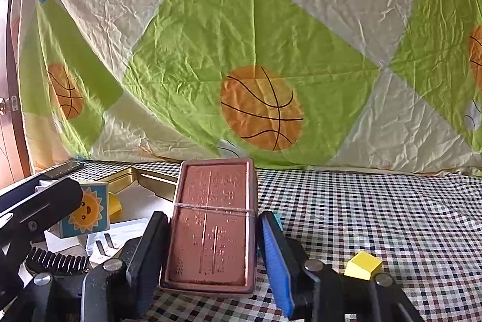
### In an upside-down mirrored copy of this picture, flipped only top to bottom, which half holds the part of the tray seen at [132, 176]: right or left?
left

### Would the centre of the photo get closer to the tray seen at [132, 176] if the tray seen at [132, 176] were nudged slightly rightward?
yes

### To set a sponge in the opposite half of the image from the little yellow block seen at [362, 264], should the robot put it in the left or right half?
left

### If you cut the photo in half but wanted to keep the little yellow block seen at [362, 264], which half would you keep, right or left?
right

